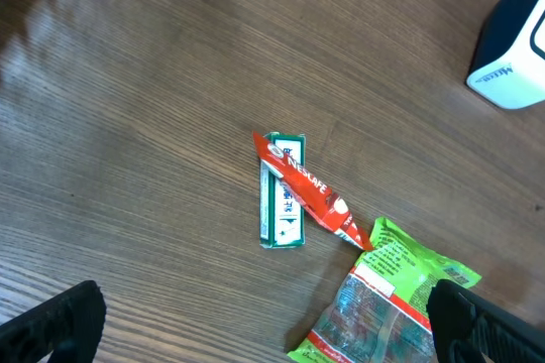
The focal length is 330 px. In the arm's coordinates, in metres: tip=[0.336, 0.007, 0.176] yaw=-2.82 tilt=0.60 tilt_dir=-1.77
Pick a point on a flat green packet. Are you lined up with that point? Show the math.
Flat green packet: at (283, 206)
Where the gripper would land, going straight down: (193, 234)
Gap right in the picture: about 0.069 m
Gap up in the picture: about 0.024 m
Picture right, in the arm's axes = (cos(yaw), sin(yaw)) = (cos(-2.82), sin(-2.82)) = (-0.949, -0.316)
Picture up, in the arm's axes = (-sin(yaw), cos(yaw)) = (0.316, -0.949)
Move = gap right * picture right + gap up * picture up = 0.069 * (-0.949, -0.316) + 0.024 * (0.316, -0.949) = (-0.058, -0.045) m
Target = tip + move = (0.336, 0.007) + (-0.058, -0.045) = (0.278, -0.038) m
Distance to move = sqrt((-0.058)^2 + (-0.045)^2) = 0.073 m
Lined up (within 0.02 m)? 0.073 >= 0.02, so no
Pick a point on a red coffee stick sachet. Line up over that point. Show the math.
Red coffee stick sachet: at (309, 192)
Where the gripper would land, going straight down: (193, 234)
Gap right in the picture: about 0.092 m
Gap up in the picture: about 0.037 m
Picture right, in the arm's axes = (cos(yaw), sin(yaw)) = (cos(-2.82), sin(-2.82)) = (-0.949, -0.316)
Picture up, in the arm's axes = (-sin(yaw), cos(yaw)) = (0.316, -0.949)
Move = gap right * picture right + gap up * picture up = 0.092 * (-0.949, -0.316) + 0.037 * (0.316, -0.949) = (-0.076, -0.064) m
Target = tip + move = (0.336, 0.007) + (-0.076, -0.064) = (0.260, -0.057) m
Distance to move = sqrt((-0.076)^2 + (-0.064)^2) = 0.099 m
Already lined up (within 0.02 m)? 0.099 >= 0.02, so no
